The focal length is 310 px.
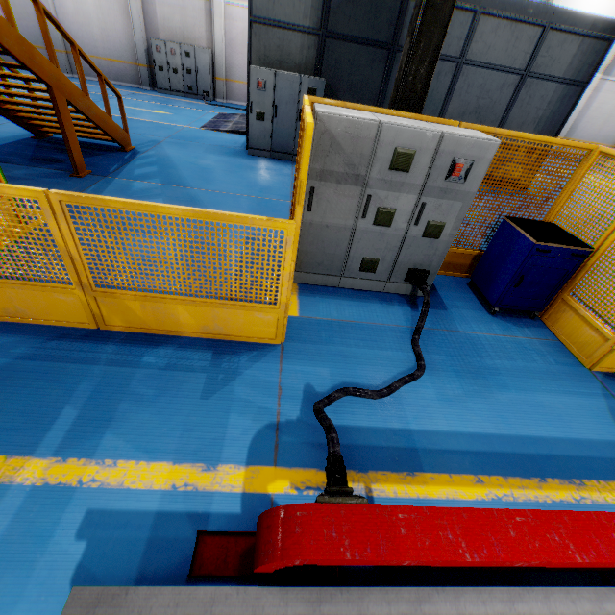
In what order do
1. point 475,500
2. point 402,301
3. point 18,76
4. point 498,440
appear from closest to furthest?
1. point 475,500
2. point 498,440
3. point 402,301
4. point 18,76

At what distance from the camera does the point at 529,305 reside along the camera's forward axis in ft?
14.9

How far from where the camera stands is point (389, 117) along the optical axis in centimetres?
357

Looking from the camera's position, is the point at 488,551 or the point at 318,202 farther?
the point at 318,202

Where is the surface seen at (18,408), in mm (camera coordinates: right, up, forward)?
(-2421, -850, 2578)

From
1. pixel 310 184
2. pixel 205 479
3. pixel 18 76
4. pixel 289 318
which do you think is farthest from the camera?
pixel 18 76

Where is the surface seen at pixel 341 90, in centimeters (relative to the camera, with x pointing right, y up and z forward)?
(101, 644, 914)

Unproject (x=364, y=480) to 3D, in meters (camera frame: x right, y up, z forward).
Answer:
(0.47, -1.43, 2.53)

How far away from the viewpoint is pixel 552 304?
15.1 feet

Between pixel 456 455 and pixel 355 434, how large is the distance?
95cm

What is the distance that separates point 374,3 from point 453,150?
7.61 meters

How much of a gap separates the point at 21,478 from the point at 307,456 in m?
2.09

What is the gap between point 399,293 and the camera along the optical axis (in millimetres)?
4746

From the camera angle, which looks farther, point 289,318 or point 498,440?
point 289,318

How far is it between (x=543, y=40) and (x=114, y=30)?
1859 centimetres

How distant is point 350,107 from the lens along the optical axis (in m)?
3.80

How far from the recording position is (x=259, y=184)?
763cm

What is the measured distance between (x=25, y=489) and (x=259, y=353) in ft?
6.80

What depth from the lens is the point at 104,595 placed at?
1547mm

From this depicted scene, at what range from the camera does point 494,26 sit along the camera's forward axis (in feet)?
27.2

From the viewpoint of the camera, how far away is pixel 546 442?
10.0 feet

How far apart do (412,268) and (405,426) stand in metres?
2.30

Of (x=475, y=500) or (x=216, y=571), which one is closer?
(x=216, y=571)
